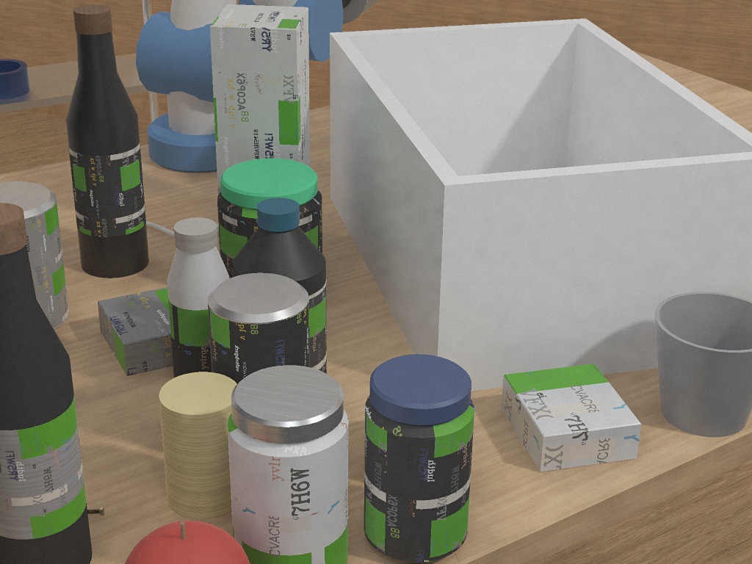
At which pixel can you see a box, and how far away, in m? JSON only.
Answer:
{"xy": [570, 417], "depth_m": 0.857}

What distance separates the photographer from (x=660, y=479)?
856mm

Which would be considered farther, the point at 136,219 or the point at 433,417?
the point at 136,219

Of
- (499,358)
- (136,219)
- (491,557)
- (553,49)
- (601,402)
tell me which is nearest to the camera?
(491,557)

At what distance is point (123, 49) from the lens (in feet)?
13.168

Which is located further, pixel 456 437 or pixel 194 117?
pixel 194 117

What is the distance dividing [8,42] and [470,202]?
3585 mm

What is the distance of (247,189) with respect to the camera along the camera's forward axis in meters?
1.010

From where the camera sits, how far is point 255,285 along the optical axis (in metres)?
0.825

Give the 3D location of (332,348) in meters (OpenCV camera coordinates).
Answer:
(-0.035, 0.053, 0.995)

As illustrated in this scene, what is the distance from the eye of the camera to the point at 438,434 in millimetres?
717

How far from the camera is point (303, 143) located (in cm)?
111.5

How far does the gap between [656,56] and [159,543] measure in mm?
3070

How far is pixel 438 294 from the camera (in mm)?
902

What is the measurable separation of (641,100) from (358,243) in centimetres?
28.5

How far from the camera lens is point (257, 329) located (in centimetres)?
79.0

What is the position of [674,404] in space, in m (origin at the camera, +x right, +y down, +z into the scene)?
(0.213, 0.087, 0.891)

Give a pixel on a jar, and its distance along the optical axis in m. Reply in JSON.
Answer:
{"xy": [418, 457], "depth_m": 0.722}

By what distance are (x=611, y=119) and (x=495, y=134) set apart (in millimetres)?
133
